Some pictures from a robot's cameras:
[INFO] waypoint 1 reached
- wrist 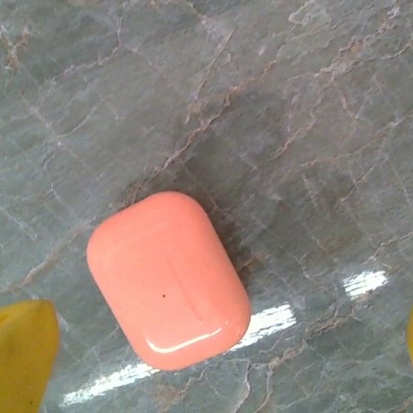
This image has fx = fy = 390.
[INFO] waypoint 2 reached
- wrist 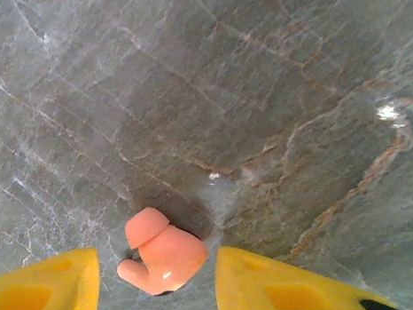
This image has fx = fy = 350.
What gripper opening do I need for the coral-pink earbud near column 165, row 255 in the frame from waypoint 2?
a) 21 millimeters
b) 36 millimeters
a)
